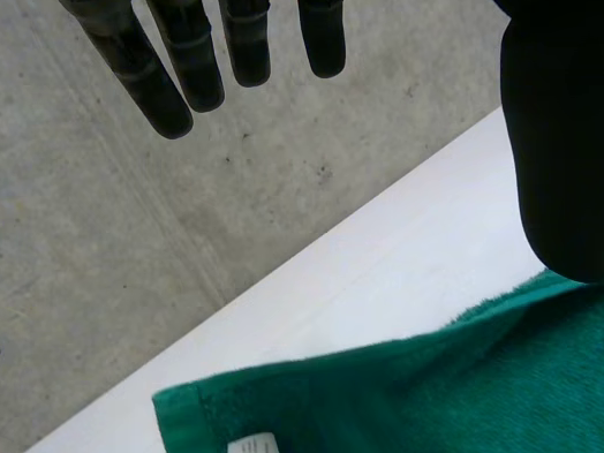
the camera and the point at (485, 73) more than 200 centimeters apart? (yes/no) No.
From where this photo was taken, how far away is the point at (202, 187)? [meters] 0.556 meters.
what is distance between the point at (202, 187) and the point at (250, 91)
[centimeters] 13.8 centimeters.
